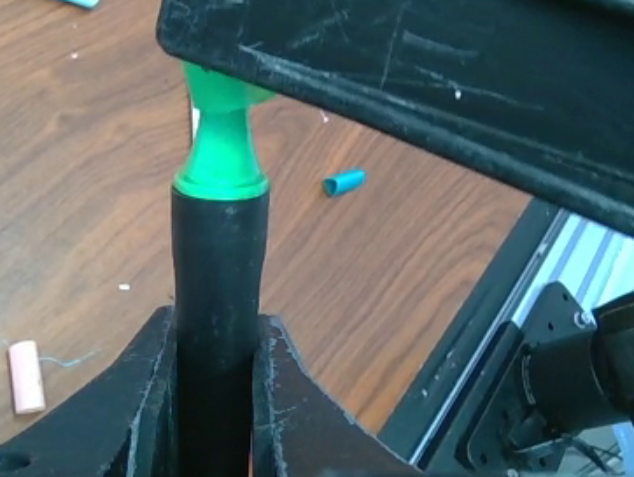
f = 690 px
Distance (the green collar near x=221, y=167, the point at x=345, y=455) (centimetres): 4.8
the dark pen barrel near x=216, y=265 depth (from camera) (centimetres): 10.8
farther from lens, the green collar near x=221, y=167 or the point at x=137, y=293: point at x=137, y=293
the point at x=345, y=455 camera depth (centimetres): 7.8
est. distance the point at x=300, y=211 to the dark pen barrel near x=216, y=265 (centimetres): 33.5
